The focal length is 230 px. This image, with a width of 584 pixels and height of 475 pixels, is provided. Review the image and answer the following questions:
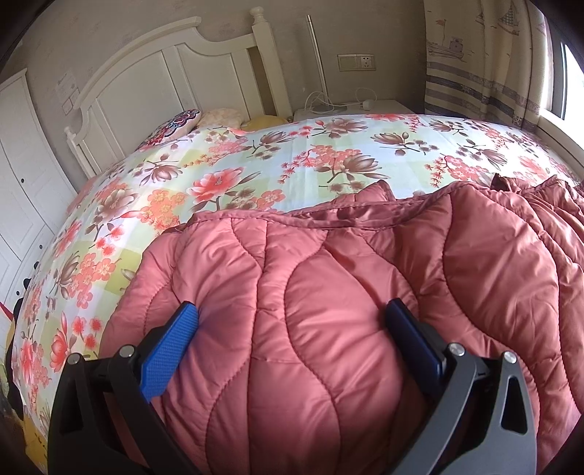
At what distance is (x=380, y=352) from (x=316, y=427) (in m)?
0.042

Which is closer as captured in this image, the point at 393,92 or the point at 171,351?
the point at 171,351

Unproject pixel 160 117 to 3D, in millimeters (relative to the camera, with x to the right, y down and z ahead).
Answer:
(-713, -669, 943)

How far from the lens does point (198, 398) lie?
2.77 inches

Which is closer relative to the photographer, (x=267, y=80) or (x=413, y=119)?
(x=413, y=119)

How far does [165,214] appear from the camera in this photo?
0.256 meters

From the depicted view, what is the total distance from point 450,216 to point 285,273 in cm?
10.2

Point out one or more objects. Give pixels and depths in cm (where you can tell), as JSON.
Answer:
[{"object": "pink quilted padded coat", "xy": [329, 292], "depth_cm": 10.1}, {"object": "white headboard", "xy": [164, 77], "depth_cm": 77.7}, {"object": "curtain", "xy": [485, 57]}, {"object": "white nightstand", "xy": [351, 108], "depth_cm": 83.0}, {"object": "floral bedsheet", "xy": [254, 160], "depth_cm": 31.2}]

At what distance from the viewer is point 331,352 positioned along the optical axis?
8.2cm

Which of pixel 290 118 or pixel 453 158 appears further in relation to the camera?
pixel 290 118

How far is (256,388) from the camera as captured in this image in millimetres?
73

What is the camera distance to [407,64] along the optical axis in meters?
0.726

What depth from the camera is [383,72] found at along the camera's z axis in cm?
78.6

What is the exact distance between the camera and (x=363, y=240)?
0.400 ft

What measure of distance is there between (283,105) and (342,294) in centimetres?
105.9

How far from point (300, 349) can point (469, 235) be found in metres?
0.106

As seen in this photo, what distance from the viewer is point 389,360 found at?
7.9 centimetres

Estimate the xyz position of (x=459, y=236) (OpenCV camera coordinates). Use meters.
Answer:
(0.092, -0.002, 0.098)
